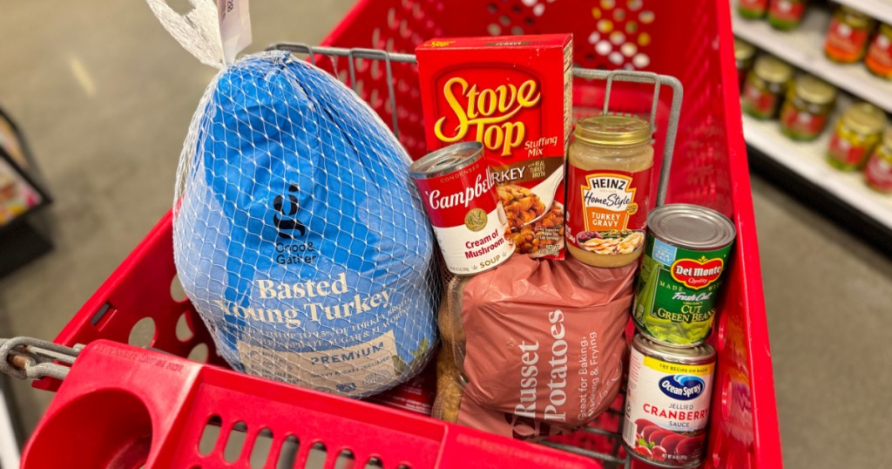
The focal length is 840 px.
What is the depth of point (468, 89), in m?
0.728
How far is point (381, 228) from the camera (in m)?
0.690
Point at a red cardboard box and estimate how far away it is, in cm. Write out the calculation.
Pixel: (508, 121)
Edge pixels: (474, 37), (563, 257)
Apparent span = sqrt((563 - 474)^2 + (257 - 37)^2) = 237 px
Physical span: about 20.7 cm
Distance from the camera = focal length * physical span / apparent span = 840 * 20.7 / 237 = 73.4 cm
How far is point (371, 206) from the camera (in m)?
0.690
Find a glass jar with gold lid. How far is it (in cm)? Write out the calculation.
Pixel: (607, 188)
Edge pixels: (602, 265), (615, 115)
Apparent span = sqrt((615 - 602)^2 + (265 - 115)^2) = 151 px
Physical span: about 12.2 cm
Distance from the camera = focal length * physical span / apparent span = 840 * 12.2 / 151 = 67.9 cm
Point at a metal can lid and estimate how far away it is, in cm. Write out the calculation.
Pixel: (692, 227)
Edge pixels: (647, 219), (736, 234)
Apparent span = sqrt((736 - 647)^2 + (234 - 219)^2) = 90 px
Physical span: about 7.3 cm
Distance from the camera = focal length * physical span / apparent span = 840 * 7.3 / 90 = 68.1 cm
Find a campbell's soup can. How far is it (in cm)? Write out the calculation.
Pixel: (463, 208)
Edge pixels: (442, 148), (485, 269)
Apparent span = sqrt((485 - 442)^2 + (269 - 148)^2) = 128 px
Physical span: about 10.5 cm
Distance from the camera = focal length * physical span / apparent span = 840 * 10.5 / 128 = 68.9 cm
